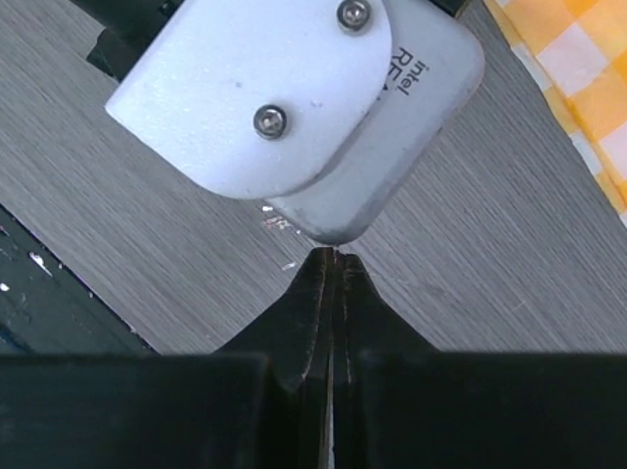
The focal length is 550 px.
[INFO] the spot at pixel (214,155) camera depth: 4 inches
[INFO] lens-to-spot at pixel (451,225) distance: 11 inches
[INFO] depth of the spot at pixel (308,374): 3 inches
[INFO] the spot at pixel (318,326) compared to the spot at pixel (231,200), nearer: The spot at pixel (318,326)
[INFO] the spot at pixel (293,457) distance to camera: 2 inches
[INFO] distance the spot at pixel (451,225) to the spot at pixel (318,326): 8 inches
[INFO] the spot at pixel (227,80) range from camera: 3 inches
